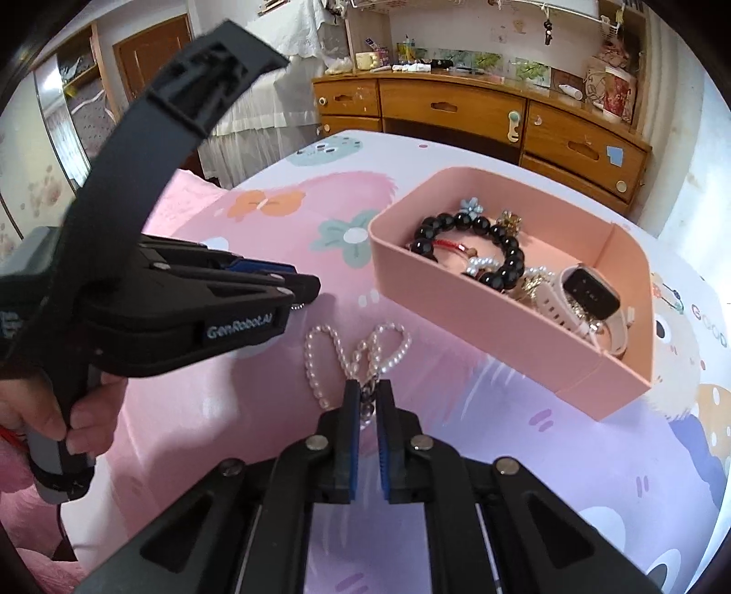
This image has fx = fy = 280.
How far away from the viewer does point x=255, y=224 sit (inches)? 10.2 in
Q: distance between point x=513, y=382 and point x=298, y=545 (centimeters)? 13.4 cm
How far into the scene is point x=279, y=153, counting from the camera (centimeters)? 115.2 cm
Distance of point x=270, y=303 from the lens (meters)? 0.102 m
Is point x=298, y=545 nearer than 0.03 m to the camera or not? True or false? false
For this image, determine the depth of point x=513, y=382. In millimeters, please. 136 mm
